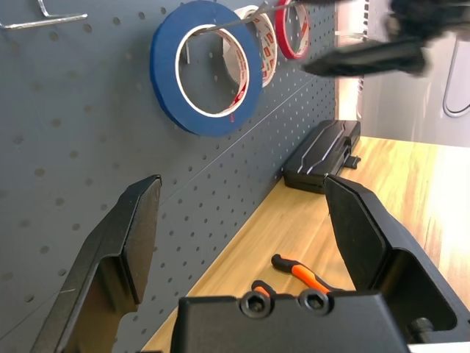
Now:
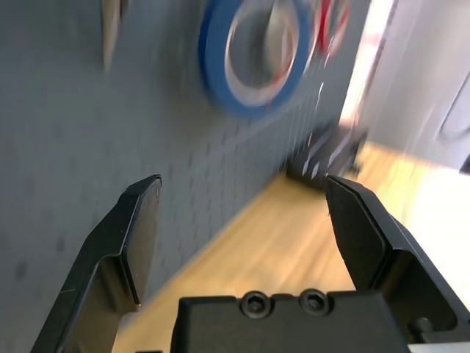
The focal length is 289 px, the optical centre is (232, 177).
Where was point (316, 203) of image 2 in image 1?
[317, 204]
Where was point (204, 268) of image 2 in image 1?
[213, 281]
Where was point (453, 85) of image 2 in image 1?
[444, 61]
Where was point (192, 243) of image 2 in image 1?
[197, 258]
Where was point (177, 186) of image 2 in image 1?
[166, 205]
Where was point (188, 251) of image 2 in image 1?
[193, 266]
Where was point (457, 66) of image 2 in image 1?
[443, 42]
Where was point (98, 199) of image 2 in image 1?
[89, 226]
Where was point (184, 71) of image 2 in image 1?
[149, 101]
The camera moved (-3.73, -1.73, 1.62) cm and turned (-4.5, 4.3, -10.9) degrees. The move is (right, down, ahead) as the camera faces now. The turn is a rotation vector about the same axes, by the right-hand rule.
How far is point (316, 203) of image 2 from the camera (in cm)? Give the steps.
Match in image 1: (317, 204)
Lens distortion: small
Corrected for the turn = (317, 204) rotated by (4.5, -4.3, 10.9) degrees = (289, 194)
Disparity in x = 289 − 316 = -27 px
Pixels from centre = 289 − 232 = 57 px
Depth = (focal length × move right − pixels from centre × move ahead) ÷ disparity = (289 × (-3.73) − 57 × 1.62) ÷ (-27) = (-1077.97 − 92.34) ÷ (-27) = -1170.31 ÷ (-27) = 43.3 cm
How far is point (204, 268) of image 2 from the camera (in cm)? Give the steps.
Match in image 1: (213, 281)
Lens distortion: small
Corrected for the turn = (213, 281) rotated by (4.5, -4.3, 10.9) degrees = (175, 250)
Disparity in x = 175 − 204 = -29 px
Pixels from centre = 175 − 232 = -57 px
Depth = (focal length × move right − pixels from centre × move ahead) ÷ disparity = (289 × (-3.73) − (-57) × 1.62) ÷ (-29) = (-1077.97 − (-92.34)) ÷ (-29) = -985.63 ÷ (-29) = 34.0 cm
